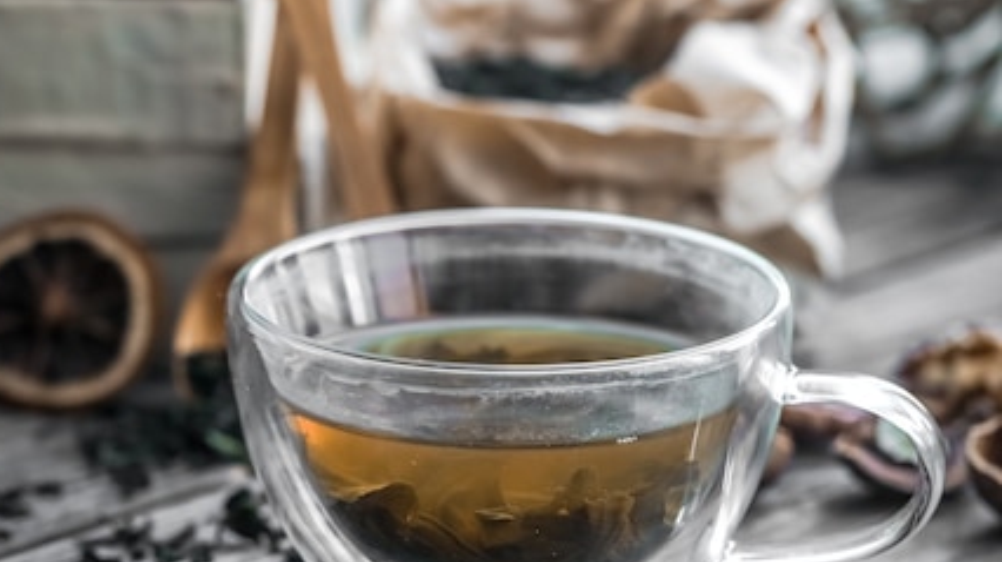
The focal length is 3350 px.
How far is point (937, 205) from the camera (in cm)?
93.5
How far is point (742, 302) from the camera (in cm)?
64.7
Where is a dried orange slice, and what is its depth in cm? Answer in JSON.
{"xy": [57, 309], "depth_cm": 76.8}
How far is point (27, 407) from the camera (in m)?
0.763
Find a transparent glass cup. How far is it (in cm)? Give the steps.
Location: (528, 443)
Edge pixels: (238, 400), (937, 457)
Size in the image = sqrt((937 - 238)**2 + (457 - 400)**2) = 701 px
True size ~ 12.9 cm
Depth = focal length * true size / size in the image = 3350 * 12.9 / 701 = 61.6 cm
